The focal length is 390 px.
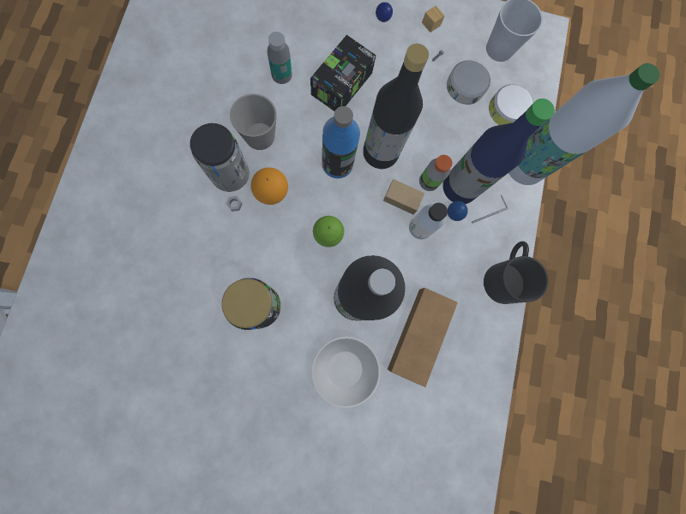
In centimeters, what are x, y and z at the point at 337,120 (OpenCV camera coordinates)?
(-0.9, -21.3, 60.9)

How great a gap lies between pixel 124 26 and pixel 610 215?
183.8 centimetres

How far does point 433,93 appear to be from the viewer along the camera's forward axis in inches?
33.04

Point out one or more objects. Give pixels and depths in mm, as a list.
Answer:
- ball [384,12]: 827 mm
- bottle [279,58]: 744 mm
- box [342,74]: 767 mm
- block [433,19]: 834 mm

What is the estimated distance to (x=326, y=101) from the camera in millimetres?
802

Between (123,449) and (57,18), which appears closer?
(123,449)

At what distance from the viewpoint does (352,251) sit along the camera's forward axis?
77.2 cm

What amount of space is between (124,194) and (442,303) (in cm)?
64.5

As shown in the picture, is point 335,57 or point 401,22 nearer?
point 335,57

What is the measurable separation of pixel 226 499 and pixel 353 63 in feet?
2.765

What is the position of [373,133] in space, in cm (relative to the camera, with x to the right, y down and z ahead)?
(5.4, -21.9, 69.0)

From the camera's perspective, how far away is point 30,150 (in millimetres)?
1552

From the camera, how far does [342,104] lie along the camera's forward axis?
2.607 feet

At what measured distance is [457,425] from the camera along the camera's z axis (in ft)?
2.395

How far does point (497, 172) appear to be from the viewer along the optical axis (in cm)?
63.1

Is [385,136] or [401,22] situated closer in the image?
[385,136]

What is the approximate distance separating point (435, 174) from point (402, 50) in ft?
1.064

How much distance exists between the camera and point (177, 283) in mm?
740
